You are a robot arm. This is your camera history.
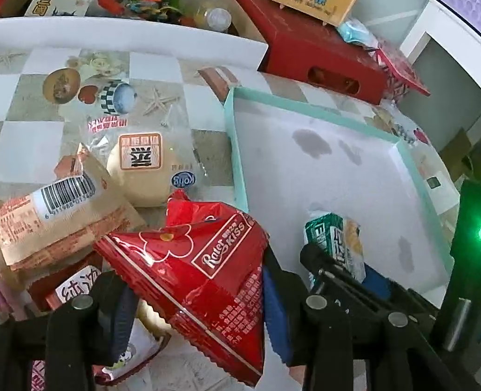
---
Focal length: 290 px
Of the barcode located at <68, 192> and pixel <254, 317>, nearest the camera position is pixel <254, 317>.
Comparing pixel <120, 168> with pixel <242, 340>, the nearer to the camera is pixel <242, 340>.
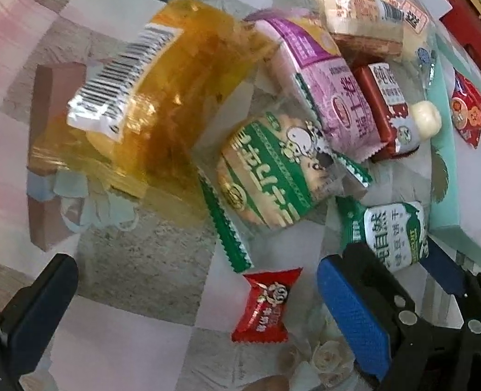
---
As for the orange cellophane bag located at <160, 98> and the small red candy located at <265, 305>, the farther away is the small red candy.
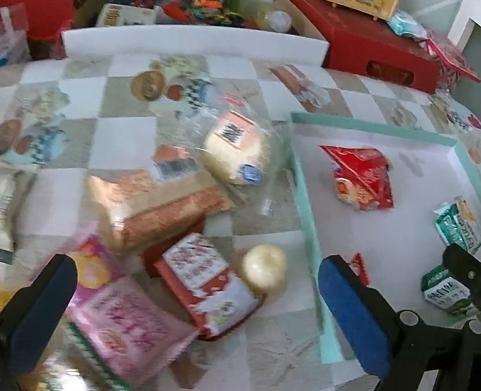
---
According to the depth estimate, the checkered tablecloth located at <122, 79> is 11.5 inches from the camera.
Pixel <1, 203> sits 6.7 inches from the camera.
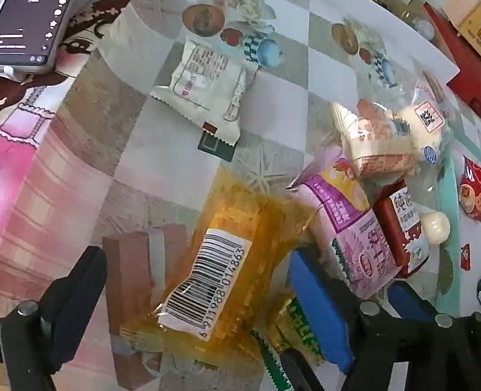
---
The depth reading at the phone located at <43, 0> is 5.9 inches.
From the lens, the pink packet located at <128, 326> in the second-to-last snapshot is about 5.6 inches away.
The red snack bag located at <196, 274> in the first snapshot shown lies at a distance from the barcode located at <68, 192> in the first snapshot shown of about 3.9 inches.
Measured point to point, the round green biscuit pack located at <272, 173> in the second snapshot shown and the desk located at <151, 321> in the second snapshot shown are 3.4 inches apart.
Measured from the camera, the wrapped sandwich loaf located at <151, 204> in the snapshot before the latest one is 7.4 inches away.
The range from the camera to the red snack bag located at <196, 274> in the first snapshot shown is 3.5 inches.
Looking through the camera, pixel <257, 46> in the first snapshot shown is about 14.8 inches away.
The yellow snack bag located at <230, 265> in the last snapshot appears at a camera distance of 4.8 inches.
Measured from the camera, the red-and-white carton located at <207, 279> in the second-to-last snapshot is 6.9 inches away.
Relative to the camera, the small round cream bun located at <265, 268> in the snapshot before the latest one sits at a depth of 7.0 inches.
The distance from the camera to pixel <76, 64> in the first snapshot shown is 9.8 inches.
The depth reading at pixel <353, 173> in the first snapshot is 13.3 inches.
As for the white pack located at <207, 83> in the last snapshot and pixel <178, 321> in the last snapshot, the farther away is the white pack located at <207, 83> in the last snapshot.
